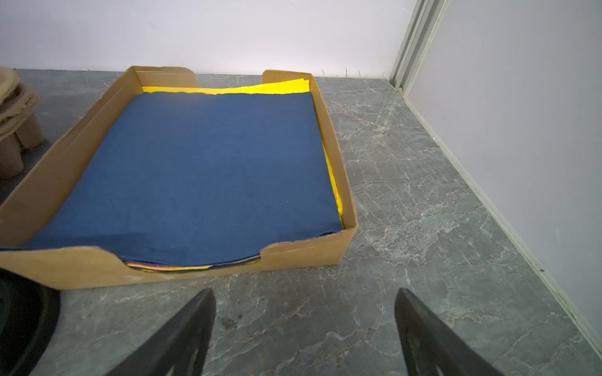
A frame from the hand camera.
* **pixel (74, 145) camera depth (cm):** 16.4
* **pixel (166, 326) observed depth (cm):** 7.7
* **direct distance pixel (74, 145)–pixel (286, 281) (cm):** 19.2
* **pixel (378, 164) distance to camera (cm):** 25.7
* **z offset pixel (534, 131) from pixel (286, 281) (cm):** 6.6
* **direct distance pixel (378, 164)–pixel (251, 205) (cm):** 16.5
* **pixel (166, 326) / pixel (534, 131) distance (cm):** 35.2
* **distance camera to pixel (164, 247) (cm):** 13.7
